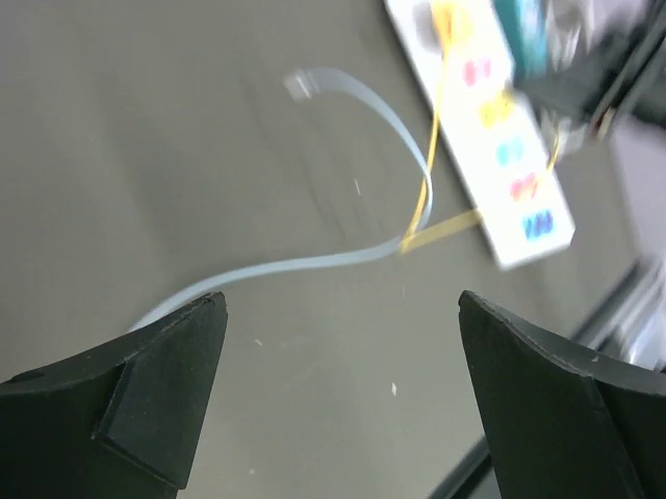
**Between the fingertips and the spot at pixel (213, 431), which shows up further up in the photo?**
The fingertips are further up in the photo.

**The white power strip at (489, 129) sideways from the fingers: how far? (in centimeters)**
Looks like 14.5 centimeters right.

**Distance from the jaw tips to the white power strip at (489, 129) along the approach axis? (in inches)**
Close to 10.5 inches.

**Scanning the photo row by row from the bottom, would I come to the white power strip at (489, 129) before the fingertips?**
No.

